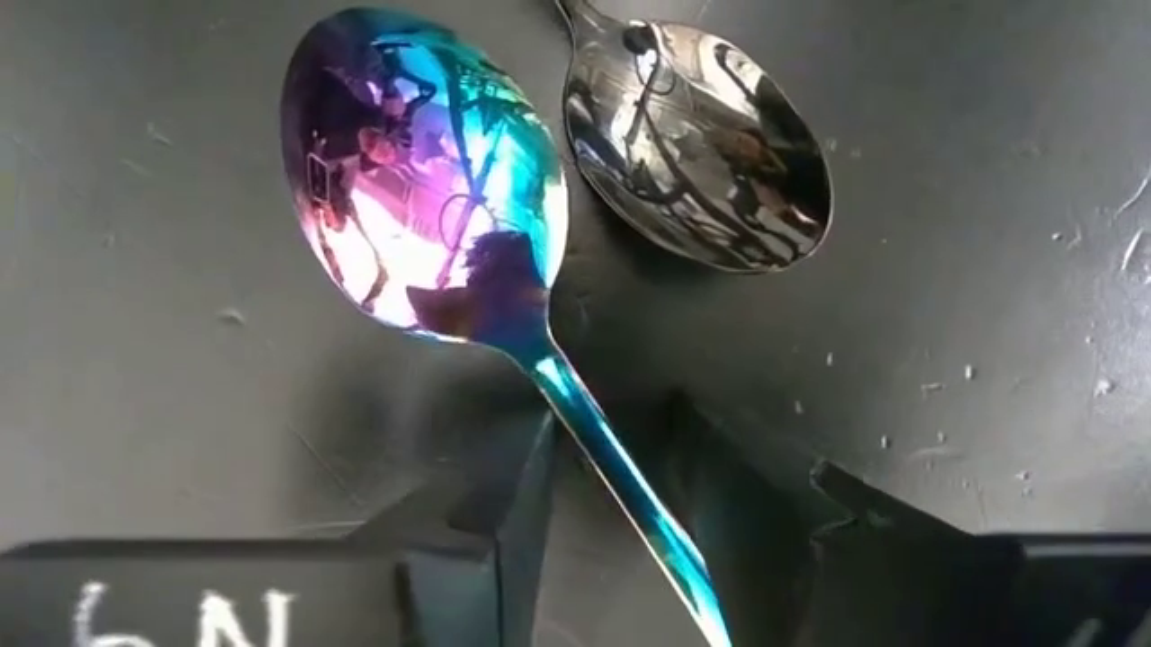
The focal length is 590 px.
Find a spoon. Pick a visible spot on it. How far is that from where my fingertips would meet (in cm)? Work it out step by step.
Where the fingertips would meet: pixel (628, 416), depth ~ 10.9 cm
Spoon: pixel (689, 135), depth ~ 8.8 cm
Forward = object depth - fingertip depth = 8.8 - 10.9 = -2.1 cm
Right of the fingertips ~ 0.7 cm
Down from the fingertips ~ -4.6 cm
Straight-line distance = sqrt(forward**2 + right**2 + down**2) = sqrt((-2.1)**2 + 0.7**2 + (-4.6)**2) = 5.1 cm
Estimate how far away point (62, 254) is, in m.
0.096
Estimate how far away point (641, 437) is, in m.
0.099
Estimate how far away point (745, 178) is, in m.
0.088
